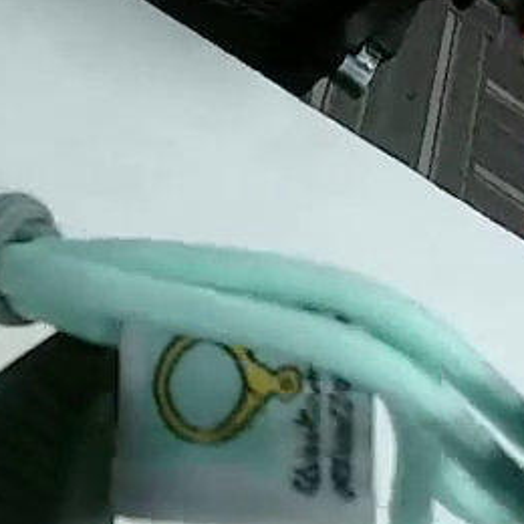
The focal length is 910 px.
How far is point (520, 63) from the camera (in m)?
1.98
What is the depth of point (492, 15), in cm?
203.0
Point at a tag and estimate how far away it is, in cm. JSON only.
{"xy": [236, 438], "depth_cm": 11.0}
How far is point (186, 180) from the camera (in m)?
0.48
